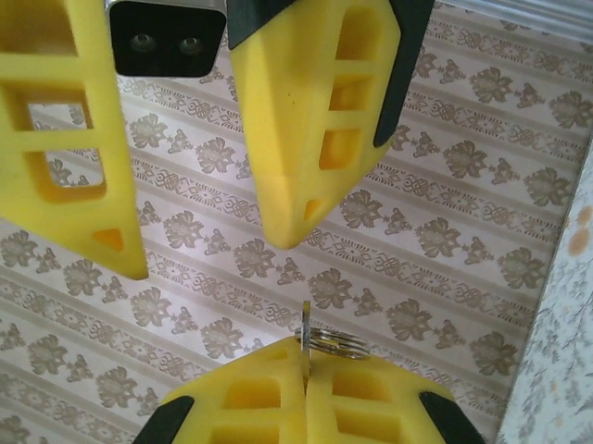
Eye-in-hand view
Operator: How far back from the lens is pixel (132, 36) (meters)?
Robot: about 0.134 m
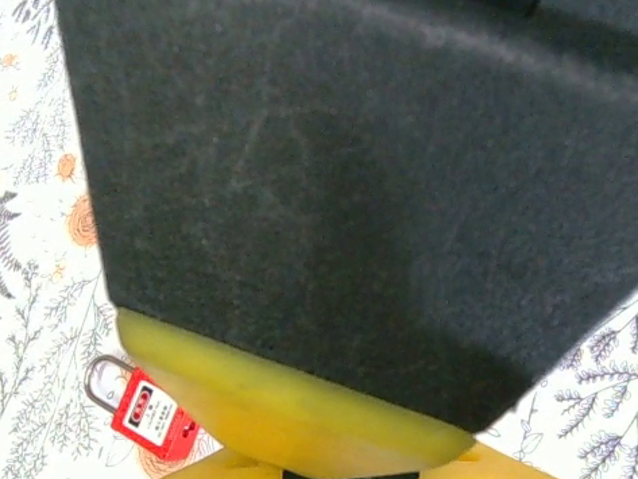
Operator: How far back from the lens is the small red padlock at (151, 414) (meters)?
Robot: about 0.291 m
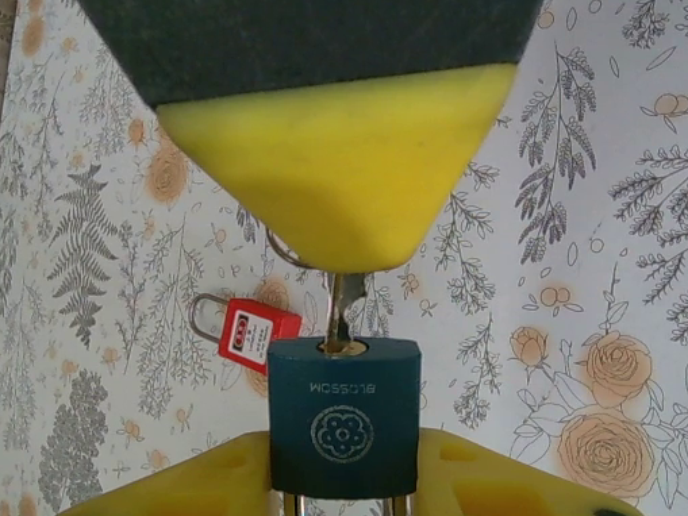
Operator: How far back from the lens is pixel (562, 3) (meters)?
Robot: about 0.266 m
